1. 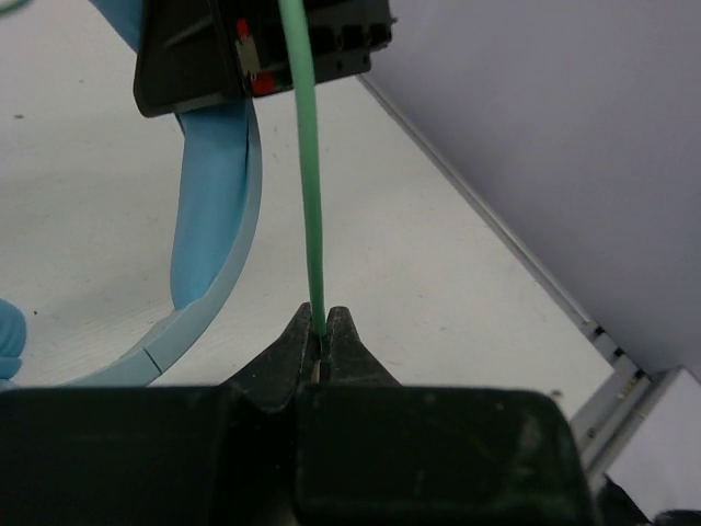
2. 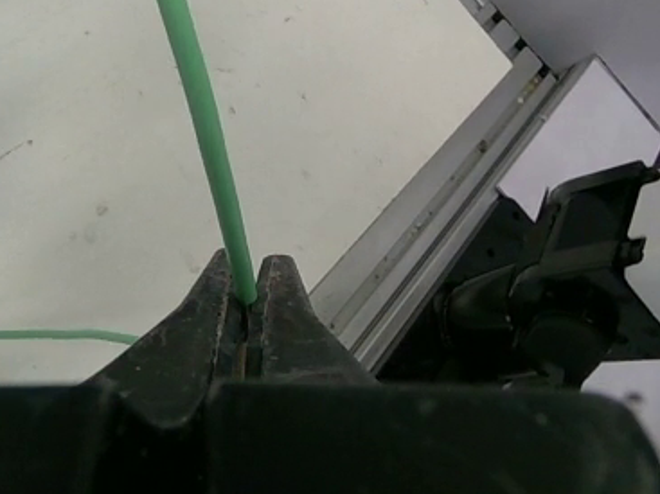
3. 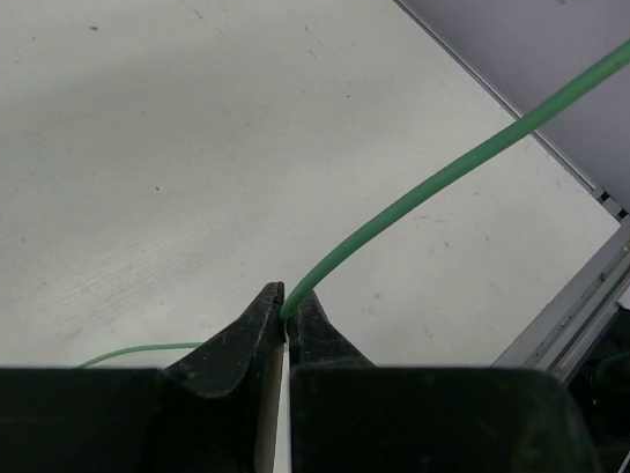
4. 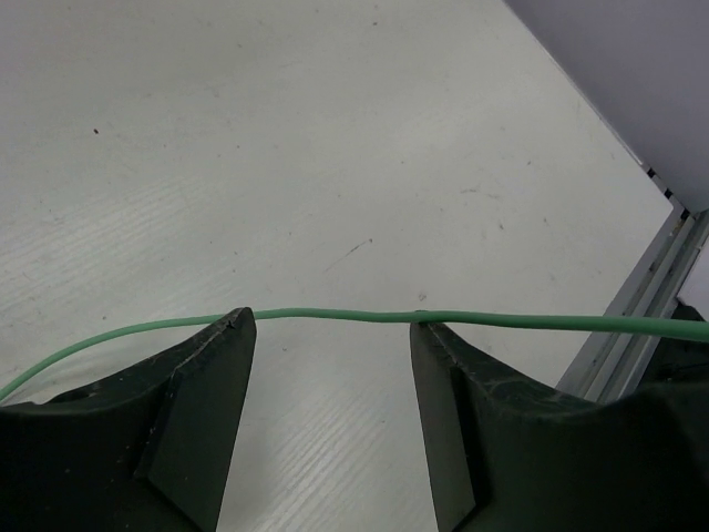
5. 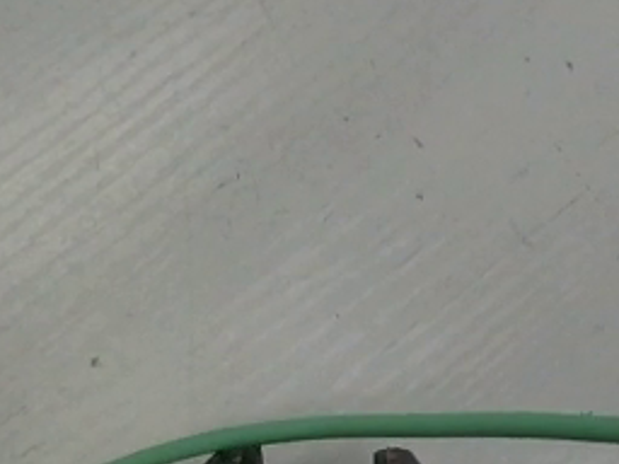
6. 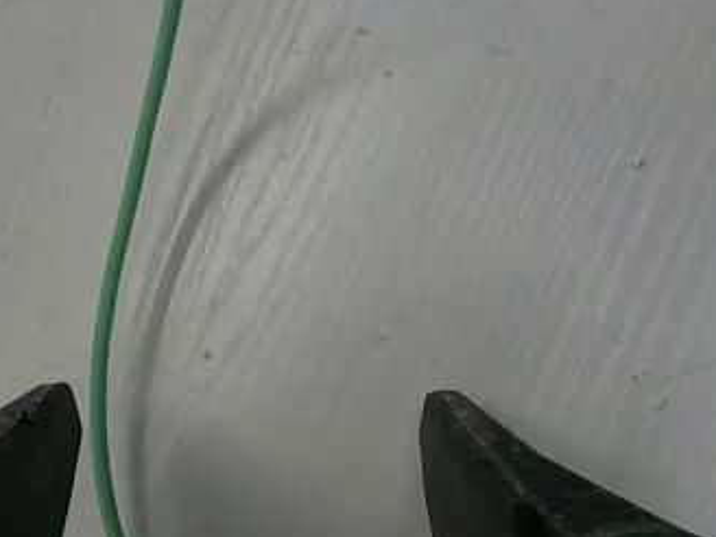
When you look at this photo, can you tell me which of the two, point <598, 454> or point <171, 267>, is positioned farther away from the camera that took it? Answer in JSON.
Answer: {"value": "point <171, 267>"}
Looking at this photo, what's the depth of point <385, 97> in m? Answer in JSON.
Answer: {"value_m": 0.169}
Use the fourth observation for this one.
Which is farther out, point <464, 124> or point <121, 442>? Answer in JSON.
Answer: {"value": "point <464, 124>"}
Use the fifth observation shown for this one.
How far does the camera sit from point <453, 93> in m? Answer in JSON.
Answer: {"value_m": 0.184}
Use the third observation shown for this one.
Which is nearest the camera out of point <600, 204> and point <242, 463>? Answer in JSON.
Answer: {"value": "point <242, 463>"}
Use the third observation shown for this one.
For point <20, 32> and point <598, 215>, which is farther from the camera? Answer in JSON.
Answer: {"value": "point <598, 215>"}
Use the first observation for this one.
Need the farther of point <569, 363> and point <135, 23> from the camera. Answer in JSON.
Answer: {"value": "point <569, 363>"}
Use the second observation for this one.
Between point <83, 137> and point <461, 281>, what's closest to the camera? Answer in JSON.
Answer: {"value": "point <83, 137>"}
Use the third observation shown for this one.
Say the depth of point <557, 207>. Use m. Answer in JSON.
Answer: {"value_m": 0.519}
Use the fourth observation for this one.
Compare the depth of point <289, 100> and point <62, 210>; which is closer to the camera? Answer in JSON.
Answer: {"value": "point <62, 210>"}
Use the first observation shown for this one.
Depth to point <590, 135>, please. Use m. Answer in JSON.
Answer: {"value_m": 0.448}
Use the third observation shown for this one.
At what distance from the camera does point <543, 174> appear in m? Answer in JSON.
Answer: {"value_m": 0.541}
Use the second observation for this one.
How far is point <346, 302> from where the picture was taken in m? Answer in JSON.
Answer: {"value_m": 0.417}
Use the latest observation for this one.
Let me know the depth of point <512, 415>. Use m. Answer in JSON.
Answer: {"value_m": 0.151}
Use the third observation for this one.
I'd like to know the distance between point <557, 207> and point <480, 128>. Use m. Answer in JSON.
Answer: {"value_m": 0.127}
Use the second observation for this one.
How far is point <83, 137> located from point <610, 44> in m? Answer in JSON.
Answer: {"value_m": 0.435}
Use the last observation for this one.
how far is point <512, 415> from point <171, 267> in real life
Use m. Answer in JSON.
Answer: {"value_m": 0.073}
